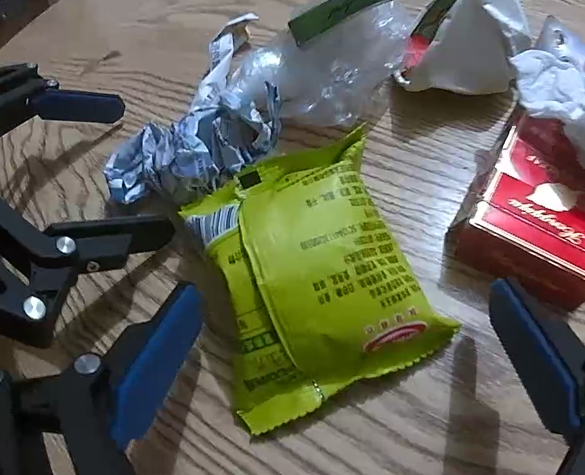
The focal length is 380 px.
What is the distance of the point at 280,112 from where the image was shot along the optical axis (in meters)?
0.166

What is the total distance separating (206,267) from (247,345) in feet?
0.190

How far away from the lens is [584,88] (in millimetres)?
117

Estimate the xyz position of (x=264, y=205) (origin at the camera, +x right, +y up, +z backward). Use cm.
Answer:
(-0.9, 1.0, -11.5)

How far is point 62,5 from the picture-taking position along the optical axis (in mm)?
393

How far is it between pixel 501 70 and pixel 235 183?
5.31 inches

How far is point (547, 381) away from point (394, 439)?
0.202 feet

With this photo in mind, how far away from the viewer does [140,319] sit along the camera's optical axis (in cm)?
15.1

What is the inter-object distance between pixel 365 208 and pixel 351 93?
7.3 centimetres

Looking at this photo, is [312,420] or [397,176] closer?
[312,420]

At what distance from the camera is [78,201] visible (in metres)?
0.191

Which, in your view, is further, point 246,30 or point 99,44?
point 99,44

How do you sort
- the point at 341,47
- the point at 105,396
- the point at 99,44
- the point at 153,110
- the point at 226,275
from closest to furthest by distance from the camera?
the point at 105,396, the point at 226,275, the point at 341,47, the point at 153,110, the point at 99,44

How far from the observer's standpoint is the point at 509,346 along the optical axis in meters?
0.093

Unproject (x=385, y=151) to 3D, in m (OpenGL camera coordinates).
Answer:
(0.043, 0.040, -0.171)

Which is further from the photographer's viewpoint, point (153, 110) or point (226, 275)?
point (153, 110)

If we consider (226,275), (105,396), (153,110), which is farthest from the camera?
(153,110)

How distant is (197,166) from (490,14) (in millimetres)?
147

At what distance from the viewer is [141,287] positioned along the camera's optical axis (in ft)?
0.520

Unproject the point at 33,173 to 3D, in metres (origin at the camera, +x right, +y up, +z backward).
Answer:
(-0.178, 0.035, -0.212)

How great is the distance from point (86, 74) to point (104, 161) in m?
0.122

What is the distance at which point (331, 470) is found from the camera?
0.112 m

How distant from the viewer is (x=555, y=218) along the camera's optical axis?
0.112 m
